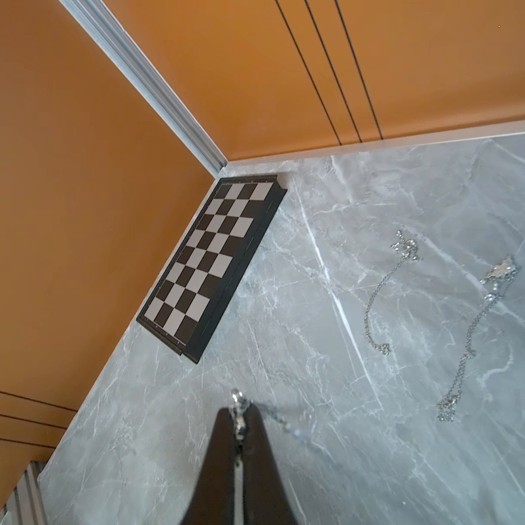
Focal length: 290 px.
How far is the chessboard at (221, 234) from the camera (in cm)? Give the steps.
Actual size ≈ 31.1 cm
Edge pixels: (165, 343), (252, 176)
Size in pixels = √((252 - 165)² + (343 - 176)²) = 188 px
Distance from the camera = focal length × actual size / size in pixels = 290 × 31.1 / 188 = 48.0 cm
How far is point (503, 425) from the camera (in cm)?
22.6
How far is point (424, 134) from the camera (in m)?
0.43
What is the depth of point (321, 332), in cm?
35.3
